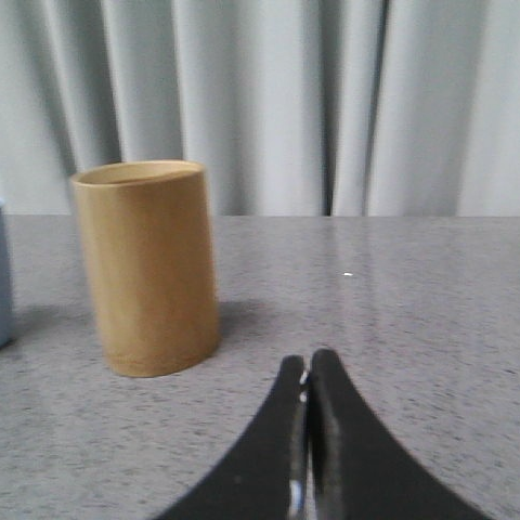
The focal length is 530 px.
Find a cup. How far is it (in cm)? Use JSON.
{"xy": [142, 211], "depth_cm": 30.9}
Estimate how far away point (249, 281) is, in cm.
49.5
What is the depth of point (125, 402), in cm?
32.1
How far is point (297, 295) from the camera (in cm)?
46.1
